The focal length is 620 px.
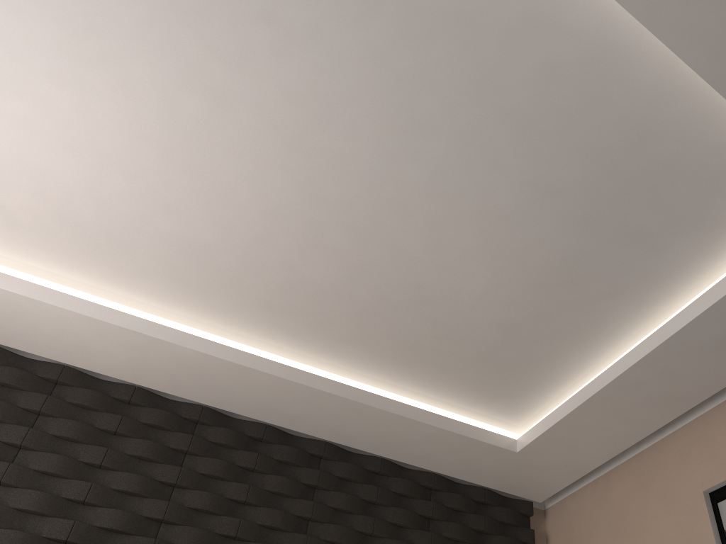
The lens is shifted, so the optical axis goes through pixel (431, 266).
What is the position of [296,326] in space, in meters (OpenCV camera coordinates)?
(-0.76, 0.34, 3.50)

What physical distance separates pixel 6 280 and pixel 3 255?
15 cm

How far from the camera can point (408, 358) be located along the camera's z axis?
3.66 meters

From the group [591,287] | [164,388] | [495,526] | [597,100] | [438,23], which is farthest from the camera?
[495,526]

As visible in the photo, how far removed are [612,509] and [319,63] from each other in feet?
10.6

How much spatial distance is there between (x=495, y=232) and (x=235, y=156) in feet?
3.92

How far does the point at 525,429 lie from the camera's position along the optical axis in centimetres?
416

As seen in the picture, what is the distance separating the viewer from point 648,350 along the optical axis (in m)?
3.19

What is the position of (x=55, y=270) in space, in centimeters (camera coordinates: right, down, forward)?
(-197, 2, 327)

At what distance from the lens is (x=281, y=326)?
3.50m

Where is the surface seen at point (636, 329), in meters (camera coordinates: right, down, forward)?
(1.09, 0.34, 3.33)

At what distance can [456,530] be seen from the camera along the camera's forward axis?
161 inches

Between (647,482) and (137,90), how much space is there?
3433 mm

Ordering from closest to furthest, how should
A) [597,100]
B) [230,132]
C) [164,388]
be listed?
1. [597,100]
2. [230,132]
3. [164,388]

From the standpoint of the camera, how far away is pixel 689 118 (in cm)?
240

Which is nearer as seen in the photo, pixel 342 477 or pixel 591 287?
pixel 591 287

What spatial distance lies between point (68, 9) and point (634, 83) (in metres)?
2.07

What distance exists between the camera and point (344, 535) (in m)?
3.73

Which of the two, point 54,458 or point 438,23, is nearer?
point 438,23

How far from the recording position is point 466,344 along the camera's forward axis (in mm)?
3524

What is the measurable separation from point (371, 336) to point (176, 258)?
1.11 m

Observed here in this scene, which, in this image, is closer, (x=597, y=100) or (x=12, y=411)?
(x=597, y=100)

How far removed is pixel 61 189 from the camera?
2861 millimetres
